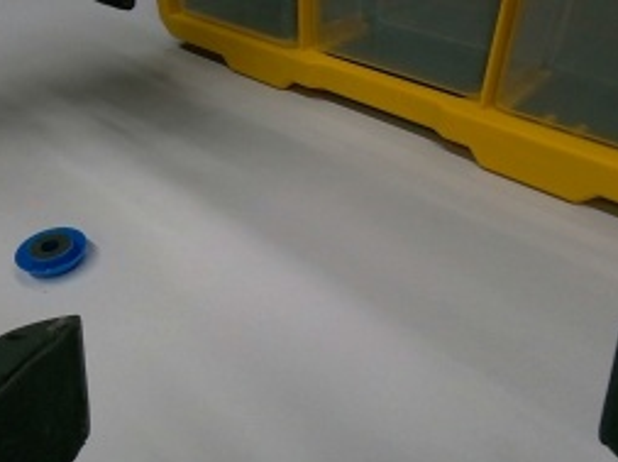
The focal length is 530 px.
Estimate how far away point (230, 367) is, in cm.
18.3
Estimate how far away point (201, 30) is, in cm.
36.0
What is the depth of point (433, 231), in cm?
23.2
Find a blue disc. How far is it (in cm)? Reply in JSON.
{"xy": [52, 253], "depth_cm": 22.2}
